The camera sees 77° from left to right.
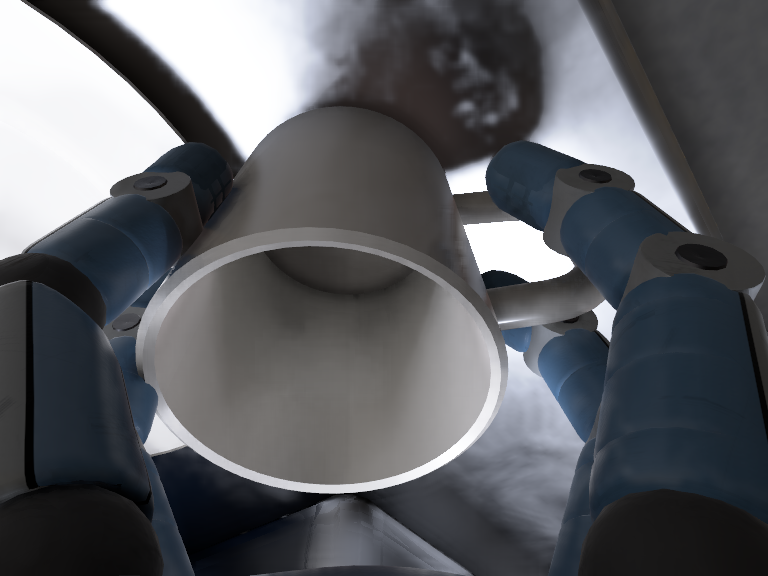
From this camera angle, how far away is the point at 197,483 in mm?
325

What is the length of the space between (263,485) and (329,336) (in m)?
0.185

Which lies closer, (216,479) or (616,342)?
(616,342)

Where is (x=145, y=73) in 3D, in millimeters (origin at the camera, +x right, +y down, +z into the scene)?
(-83, -74, 169)

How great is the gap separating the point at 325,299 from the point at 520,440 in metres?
0.150

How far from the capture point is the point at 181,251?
0.105m

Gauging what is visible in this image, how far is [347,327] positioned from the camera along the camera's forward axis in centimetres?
19.2

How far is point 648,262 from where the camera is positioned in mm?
76

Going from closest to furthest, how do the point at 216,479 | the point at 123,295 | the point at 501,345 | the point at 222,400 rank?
the point at 123,295 → the point at 501,345 → the point at 222,400 → the point at 216,479

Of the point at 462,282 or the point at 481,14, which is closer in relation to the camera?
the point at 462,282

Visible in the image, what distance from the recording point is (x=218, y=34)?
16.0 centimetres

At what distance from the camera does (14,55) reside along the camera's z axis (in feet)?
0.506

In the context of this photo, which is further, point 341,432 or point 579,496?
point 341,432

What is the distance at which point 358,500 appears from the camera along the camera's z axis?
300 millimetres

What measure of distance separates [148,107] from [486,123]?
11.5cm

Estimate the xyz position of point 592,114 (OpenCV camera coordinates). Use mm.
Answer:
(72, -60, 168)

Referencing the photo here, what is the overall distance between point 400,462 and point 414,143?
0.324 ft

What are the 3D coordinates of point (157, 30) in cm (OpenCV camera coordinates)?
(-7.5, -8.5, 16.0)

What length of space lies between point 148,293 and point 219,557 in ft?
0.885

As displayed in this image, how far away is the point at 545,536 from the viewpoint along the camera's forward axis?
1.111 ft

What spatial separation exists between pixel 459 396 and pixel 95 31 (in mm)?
166

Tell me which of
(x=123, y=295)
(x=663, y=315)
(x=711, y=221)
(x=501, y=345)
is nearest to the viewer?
(x=663, y=315)

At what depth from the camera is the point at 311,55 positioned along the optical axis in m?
0.162
